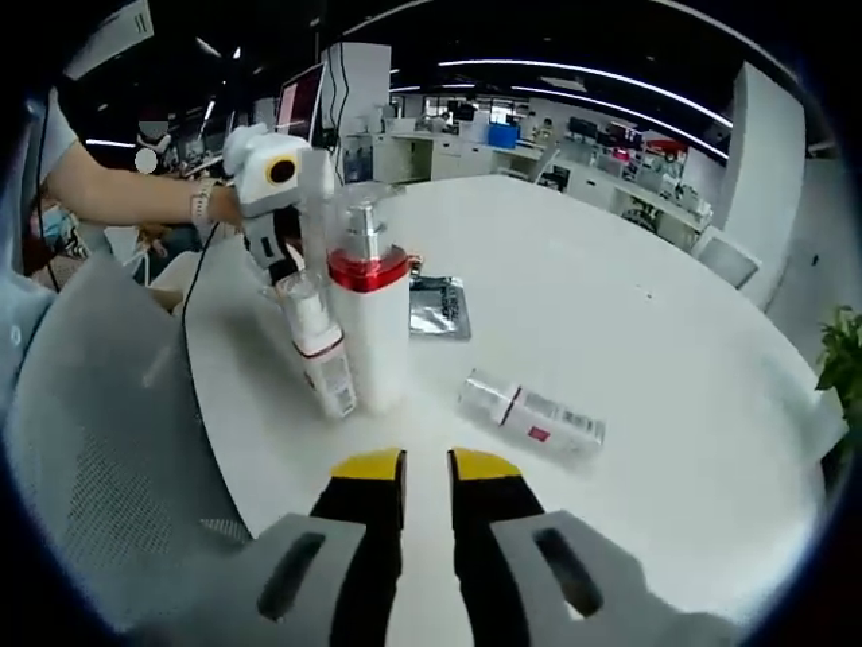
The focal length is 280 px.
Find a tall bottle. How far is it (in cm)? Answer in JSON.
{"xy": [369, 268], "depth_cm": 14.2}
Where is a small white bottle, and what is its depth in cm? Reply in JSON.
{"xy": [318, 336], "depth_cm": 15.3}
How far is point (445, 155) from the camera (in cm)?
262.7
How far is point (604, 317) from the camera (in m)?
0.33
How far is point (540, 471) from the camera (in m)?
0.18
